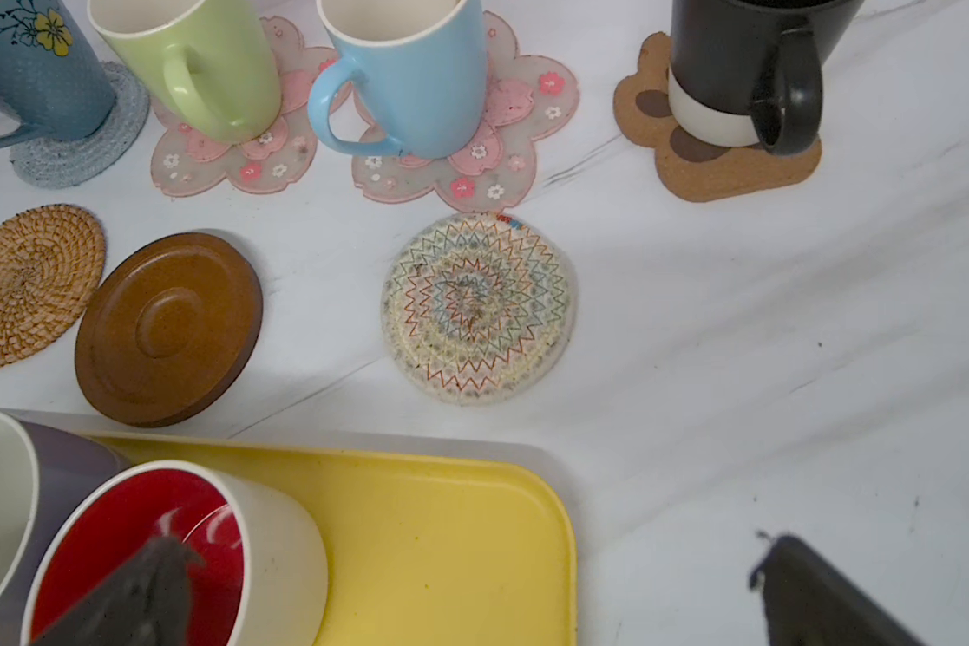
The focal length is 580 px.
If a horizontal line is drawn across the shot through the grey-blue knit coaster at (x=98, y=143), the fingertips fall below it.
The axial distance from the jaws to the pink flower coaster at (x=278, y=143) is 32 centimetres.
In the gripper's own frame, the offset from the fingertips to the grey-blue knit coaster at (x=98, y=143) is 26 centimetres to the left, 5 centimetres down and 34 centimetres forward.
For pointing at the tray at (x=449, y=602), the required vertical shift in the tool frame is down.
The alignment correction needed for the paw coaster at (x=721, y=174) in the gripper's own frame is 15 centimetres to the right and 3 centimetres down.
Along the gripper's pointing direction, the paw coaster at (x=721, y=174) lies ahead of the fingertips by 25 centimetres.
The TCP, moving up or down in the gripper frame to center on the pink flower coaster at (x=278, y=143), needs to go 4 centimetres down.
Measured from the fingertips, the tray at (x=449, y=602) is 19 centimetres away.
